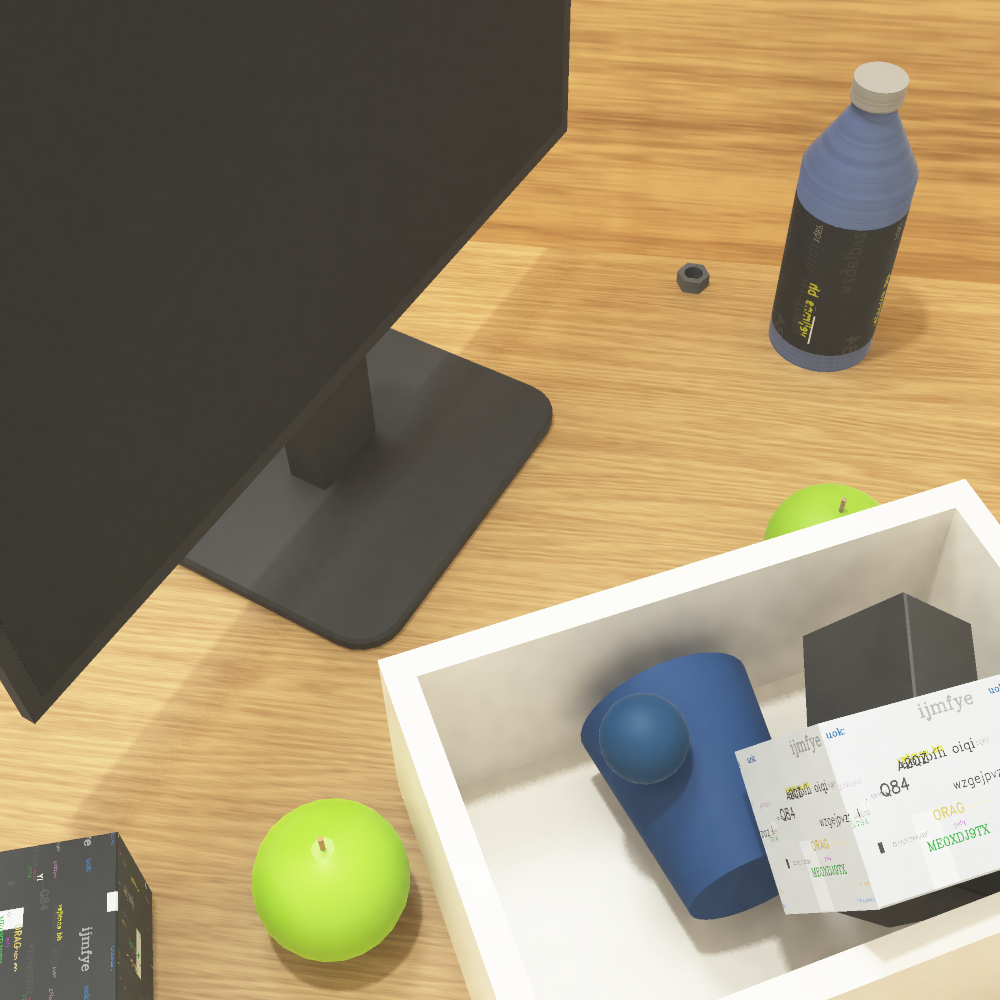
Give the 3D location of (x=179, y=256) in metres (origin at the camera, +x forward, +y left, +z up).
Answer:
(0.562, 0.136, 0.103)

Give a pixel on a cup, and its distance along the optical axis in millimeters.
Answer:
(704, 790), 589 millimeters

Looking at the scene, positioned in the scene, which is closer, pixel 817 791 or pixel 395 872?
pixel 817 791

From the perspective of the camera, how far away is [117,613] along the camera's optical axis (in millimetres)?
628

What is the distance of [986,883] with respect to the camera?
54.7cm

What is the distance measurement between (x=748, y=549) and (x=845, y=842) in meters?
0.17

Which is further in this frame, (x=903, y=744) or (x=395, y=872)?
(x=395, y=872)

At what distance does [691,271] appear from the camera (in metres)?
0.92

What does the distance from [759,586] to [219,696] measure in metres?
0.30

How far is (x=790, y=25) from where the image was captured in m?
0.90

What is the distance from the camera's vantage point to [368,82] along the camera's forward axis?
2.097 ft

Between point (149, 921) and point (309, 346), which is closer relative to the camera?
point (149, 921)

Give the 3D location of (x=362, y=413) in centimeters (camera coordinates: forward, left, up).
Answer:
(79.6, 8.3, 5.2)

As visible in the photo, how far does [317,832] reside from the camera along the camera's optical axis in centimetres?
59.5

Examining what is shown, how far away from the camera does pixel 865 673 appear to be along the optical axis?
599 mm

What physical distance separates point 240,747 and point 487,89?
0.39 metres

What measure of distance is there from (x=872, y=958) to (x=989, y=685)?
0.373 feet

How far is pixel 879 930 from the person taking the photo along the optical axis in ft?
2.06

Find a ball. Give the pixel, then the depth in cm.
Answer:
(644, 738), 56.7 cm
